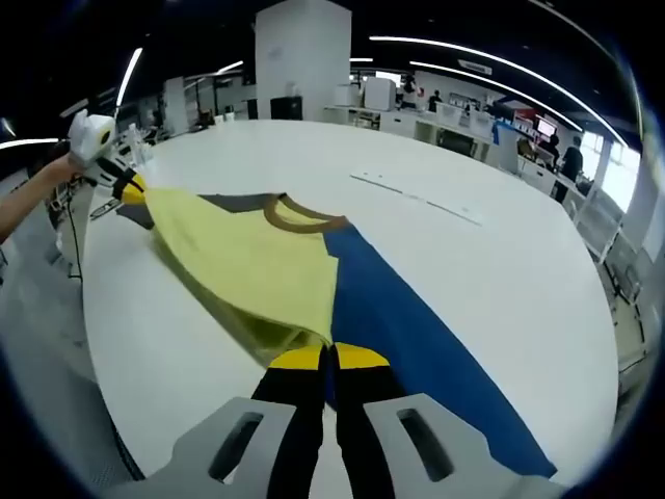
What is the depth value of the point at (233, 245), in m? 0.261
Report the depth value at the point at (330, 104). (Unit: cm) 250.1
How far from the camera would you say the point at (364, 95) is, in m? 1.968
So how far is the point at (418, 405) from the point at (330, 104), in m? 3.161
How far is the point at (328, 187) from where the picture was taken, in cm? 41.2
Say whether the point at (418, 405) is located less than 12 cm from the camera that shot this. Yes.
